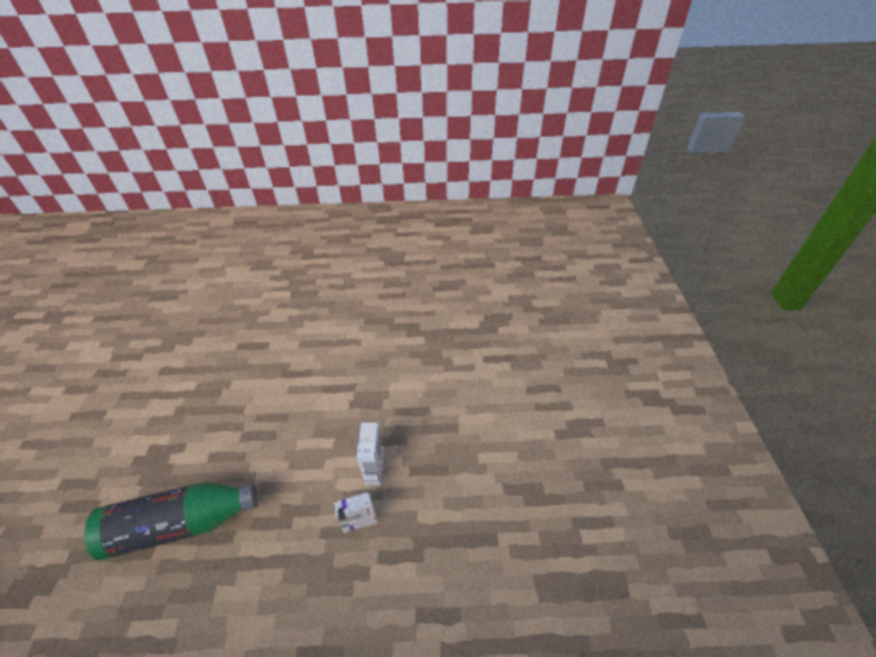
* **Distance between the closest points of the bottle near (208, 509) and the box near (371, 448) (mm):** 126
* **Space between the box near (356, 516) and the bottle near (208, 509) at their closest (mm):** 97
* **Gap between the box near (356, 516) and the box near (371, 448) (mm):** 31
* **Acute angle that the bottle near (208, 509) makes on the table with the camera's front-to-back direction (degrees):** 76
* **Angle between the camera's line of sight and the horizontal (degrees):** 47
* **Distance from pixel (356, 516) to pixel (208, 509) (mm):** 163
